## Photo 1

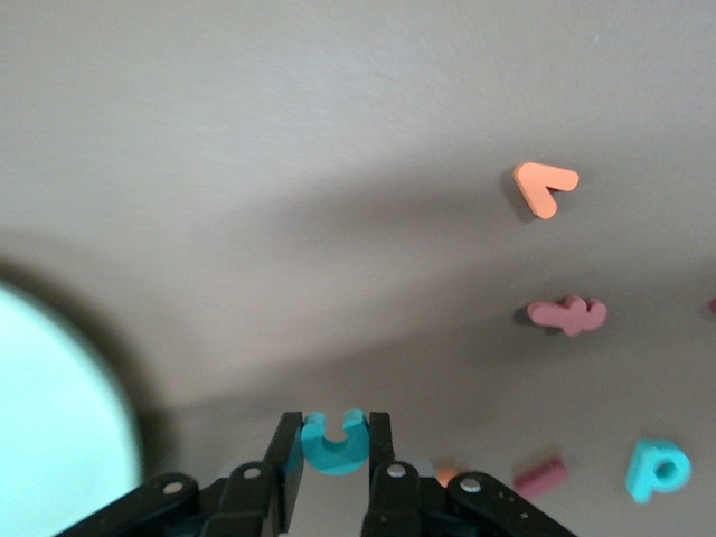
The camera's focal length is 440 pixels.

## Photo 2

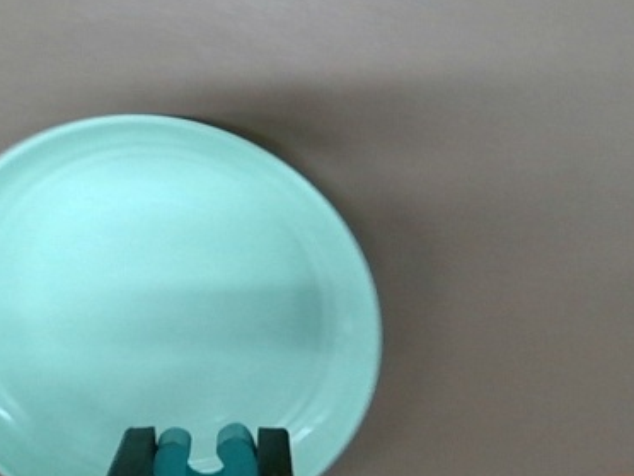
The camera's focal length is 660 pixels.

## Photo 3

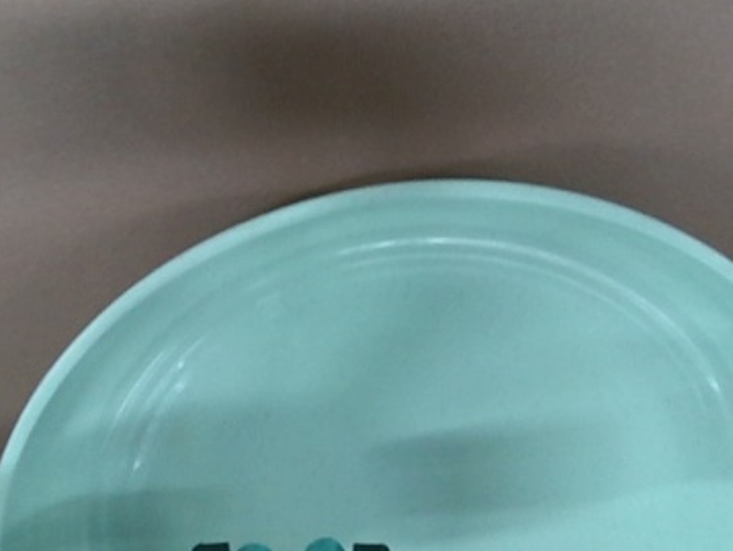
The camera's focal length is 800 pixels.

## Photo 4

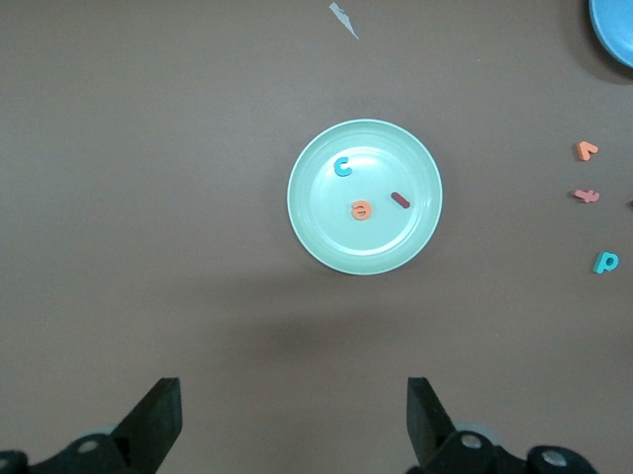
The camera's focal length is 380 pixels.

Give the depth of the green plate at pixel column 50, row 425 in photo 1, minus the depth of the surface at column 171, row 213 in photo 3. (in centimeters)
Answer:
5 cm.
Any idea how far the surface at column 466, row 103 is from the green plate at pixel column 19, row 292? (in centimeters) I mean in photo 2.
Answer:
Approximately 21 cm.
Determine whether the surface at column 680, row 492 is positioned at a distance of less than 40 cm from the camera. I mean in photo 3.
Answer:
Yes.
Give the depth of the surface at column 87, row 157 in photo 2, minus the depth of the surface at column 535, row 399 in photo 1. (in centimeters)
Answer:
5 cm.
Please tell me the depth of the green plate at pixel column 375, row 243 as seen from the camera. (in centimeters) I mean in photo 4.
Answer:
Approximately 51 cm.
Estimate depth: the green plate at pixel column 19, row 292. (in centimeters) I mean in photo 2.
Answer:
Approximately 29 cm.
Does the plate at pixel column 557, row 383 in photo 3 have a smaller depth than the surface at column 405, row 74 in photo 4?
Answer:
Yes.
